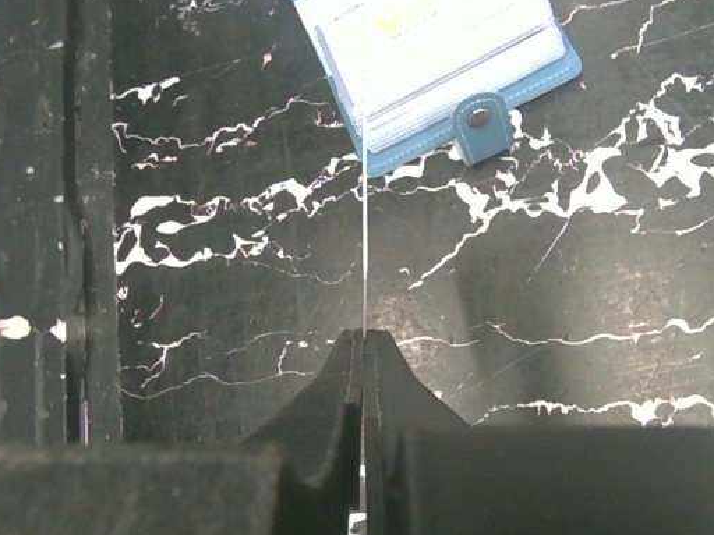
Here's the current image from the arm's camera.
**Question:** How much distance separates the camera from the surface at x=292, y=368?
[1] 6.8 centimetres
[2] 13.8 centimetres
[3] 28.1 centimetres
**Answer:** 3

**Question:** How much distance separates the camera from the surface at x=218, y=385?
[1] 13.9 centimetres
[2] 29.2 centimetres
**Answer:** 2

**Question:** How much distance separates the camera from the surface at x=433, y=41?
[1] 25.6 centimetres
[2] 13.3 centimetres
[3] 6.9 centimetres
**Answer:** 1

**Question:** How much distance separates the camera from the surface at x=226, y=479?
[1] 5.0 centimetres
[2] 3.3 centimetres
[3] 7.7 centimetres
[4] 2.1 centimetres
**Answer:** 2

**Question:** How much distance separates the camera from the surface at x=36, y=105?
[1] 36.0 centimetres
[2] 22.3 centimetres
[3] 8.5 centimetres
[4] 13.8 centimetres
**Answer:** 1

